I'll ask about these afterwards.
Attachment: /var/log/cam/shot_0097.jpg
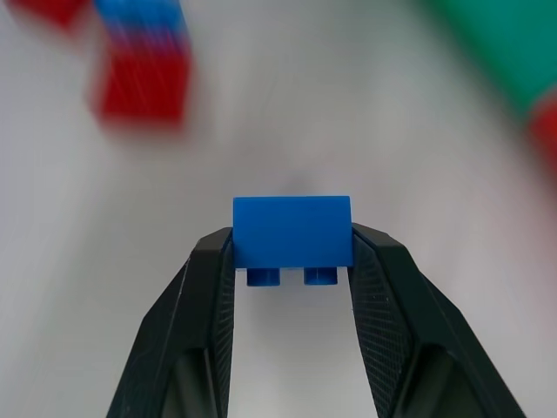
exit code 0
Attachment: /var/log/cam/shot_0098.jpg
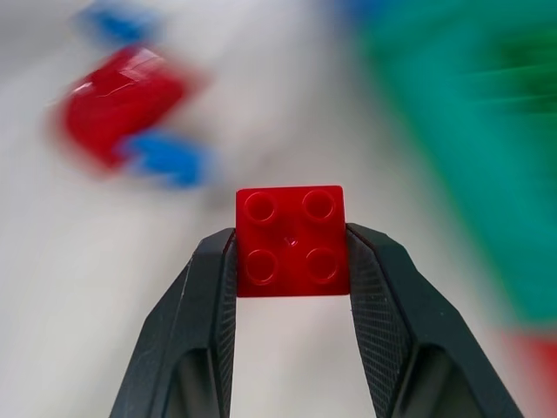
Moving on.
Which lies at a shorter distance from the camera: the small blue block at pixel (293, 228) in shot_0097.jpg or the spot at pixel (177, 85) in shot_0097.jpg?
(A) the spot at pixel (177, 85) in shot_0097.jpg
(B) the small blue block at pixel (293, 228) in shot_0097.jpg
(B)
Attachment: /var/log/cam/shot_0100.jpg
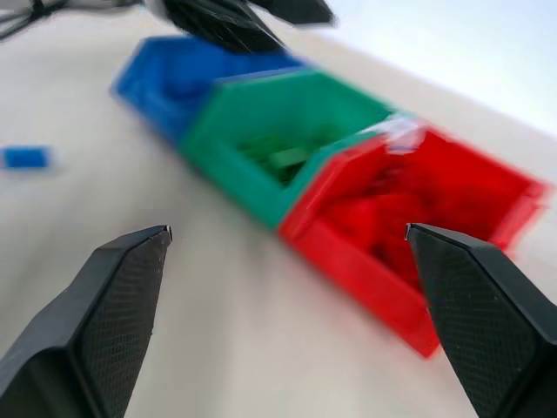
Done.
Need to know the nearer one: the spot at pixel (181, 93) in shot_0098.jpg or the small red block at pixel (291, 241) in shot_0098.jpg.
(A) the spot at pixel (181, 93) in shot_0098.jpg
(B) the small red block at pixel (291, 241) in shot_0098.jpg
(B)
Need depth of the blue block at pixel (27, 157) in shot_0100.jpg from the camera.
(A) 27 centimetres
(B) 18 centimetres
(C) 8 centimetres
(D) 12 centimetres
(A)
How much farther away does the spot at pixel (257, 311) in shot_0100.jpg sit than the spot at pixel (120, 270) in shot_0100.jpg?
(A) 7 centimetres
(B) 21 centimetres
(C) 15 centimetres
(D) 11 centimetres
(C)
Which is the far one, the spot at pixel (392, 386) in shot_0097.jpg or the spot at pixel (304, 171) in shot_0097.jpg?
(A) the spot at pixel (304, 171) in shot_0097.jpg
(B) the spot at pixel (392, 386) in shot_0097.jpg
(A)
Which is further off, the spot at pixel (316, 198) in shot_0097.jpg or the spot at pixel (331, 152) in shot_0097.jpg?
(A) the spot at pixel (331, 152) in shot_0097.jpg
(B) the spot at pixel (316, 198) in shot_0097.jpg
(A)
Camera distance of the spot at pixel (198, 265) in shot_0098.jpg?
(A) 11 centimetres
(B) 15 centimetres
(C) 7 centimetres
(C)
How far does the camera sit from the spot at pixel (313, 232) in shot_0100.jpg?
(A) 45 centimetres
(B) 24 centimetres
(B)
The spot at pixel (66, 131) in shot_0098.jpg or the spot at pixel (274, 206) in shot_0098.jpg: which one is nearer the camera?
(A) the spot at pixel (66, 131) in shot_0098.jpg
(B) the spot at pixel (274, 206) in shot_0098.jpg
(B)
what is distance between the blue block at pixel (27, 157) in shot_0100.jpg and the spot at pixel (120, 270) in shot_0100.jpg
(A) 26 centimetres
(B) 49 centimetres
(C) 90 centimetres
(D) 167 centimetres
(A)
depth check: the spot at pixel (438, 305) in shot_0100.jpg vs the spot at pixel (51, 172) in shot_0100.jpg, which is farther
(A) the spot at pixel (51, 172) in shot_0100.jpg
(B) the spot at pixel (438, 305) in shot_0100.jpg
(A)
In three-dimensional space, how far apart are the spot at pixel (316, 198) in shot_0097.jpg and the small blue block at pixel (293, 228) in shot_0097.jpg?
1 centimetre
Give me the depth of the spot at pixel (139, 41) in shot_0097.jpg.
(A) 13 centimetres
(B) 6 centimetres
(A)
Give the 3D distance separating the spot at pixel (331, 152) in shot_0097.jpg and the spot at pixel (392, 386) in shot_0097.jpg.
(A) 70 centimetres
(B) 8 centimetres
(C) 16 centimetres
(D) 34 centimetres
(B)
